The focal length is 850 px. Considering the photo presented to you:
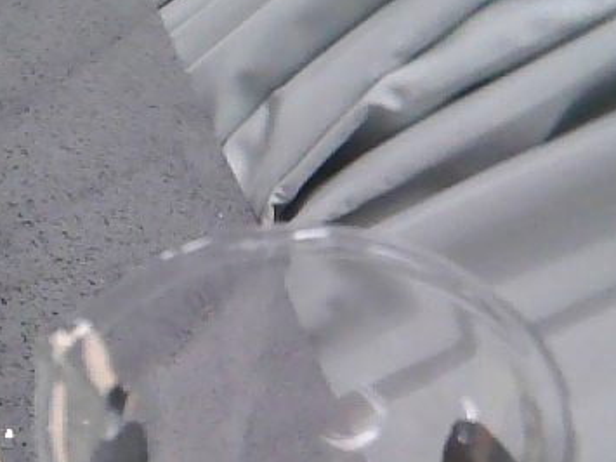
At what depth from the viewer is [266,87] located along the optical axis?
65.3 cm

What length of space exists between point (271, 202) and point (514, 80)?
0.197m

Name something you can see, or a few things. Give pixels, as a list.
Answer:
- glass beaker [299, 447]

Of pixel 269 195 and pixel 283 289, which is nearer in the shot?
pixel 283 289

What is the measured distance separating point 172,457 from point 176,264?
0.074 ft

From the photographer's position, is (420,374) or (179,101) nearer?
(420,374)

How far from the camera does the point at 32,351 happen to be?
392mm

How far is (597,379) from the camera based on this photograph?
1.939ft

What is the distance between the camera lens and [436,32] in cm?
56.8

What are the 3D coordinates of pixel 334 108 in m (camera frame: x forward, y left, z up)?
(0.604, -0.018, 0.087)

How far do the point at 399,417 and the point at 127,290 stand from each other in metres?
0.036

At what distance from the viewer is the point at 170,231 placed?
1.773 ft

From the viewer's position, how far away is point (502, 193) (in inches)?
22.27

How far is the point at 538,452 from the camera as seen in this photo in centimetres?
8.6

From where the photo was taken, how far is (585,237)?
1.910 feet

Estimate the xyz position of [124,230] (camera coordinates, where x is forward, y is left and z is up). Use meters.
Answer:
(0.500, 0.108, 0.000)

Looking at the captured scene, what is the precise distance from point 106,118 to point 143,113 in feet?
0.143

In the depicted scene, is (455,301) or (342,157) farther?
(342,157)
